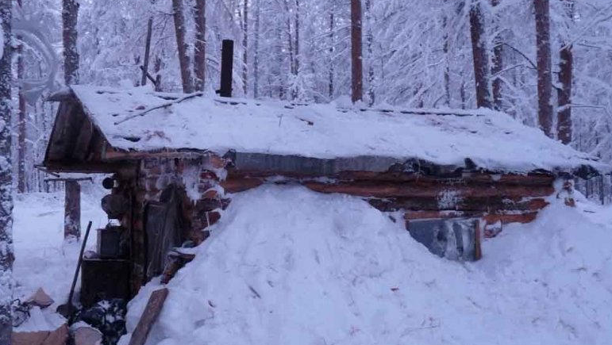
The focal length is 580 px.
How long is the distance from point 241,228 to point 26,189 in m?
28.1

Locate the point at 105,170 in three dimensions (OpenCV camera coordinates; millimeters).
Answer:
(-3430, -40, 9711)

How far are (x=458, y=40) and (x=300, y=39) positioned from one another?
598 inches

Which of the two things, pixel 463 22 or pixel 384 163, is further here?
pixel 463 22

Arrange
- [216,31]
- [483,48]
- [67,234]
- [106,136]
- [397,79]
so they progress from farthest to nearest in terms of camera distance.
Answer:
1. [397,79]
2. [216,31]
3. [483,48]
4. [67,234]
5. [106,136]

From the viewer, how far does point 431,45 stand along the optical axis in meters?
17.5

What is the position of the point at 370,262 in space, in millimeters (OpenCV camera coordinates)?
(774, 1093, 7067)

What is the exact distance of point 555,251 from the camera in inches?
332

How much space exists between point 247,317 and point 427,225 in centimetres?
339

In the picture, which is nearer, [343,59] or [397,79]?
[397,79]

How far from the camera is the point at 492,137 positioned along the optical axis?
953 cm

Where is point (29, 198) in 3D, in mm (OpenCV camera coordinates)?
(-11443, 1082, 23297)

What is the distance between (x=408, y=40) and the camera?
17.8 m

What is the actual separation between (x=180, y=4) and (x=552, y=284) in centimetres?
1042

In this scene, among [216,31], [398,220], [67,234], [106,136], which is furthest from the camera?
[216,31]

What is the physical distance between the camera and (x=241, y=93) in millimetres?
20138

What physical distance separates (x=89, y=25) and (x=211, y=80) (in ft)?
31.8

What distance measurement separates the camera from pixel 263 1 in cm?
2846

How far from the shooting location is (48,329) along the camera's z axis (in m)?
6.26

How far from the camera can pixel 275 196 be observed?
23.4 ft

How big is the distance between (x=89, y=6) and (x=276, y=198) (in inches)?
891

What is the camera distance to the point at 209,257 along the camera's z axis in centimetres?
631

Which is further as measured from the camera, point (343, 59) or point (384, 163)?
point (343, 59)
